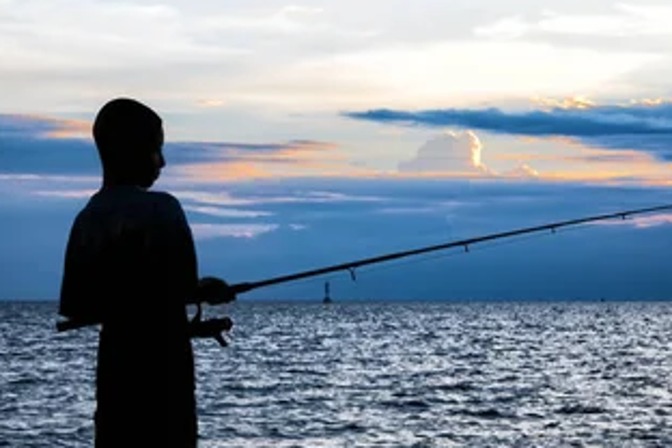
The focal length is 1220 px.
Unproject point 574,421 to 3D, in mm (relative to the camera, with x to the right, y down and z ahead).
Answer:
(5987, 4964, 30183)

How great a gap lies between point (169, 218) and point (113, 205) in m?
0.27

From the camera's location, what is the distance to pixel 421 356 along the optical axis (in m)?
69.2

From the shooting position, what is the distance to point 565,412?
108 ft

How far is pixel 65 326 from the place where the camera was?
5618mm

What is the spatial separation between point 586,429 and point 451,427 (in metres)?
3.18

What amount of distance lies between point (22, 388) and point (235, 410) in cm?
1412

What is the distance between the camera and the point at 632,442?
993 inches

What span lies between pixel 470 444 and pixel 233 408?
11.6 meters

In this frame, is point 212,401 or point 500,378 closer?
point 212,401

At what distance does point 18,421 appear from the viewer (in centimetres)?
3218

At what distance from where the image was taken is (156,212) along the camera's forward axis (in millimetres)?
5493

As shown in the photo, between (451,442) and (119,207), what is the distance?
20.3 meters

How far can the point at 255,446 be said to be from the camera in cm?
2460

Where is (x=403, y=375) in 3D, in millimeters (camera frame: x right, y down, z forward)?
(2865, 6426, 51290)

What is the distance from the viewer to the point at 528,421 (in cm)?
3011

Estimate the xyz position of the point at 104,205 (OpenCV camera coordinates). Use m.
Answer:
(-1.03, -0.08, 5.57)

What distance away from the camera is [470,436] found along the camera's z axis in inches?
1041

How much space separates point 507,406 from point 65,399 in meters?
14.4
